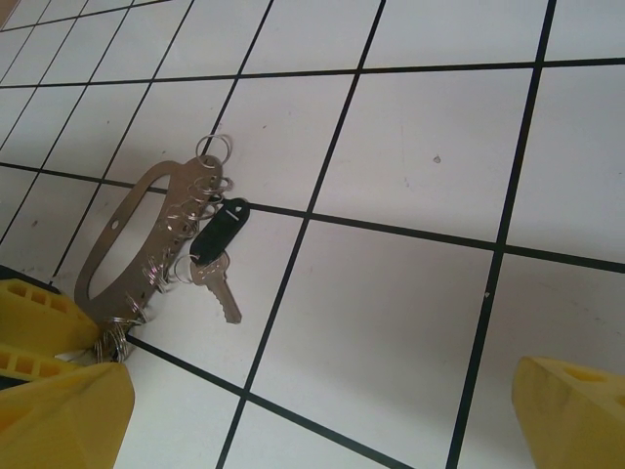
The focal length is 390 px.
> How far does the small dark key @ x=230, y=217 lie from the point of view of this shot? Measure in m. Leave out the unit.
0.24
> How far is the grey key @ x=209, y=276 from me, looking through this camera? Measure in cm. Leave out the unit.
23
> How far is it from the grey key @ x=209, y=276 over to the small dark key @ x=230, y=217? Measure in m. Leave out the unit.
0.04
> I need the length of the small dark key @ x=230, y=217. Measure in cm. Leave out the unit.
5
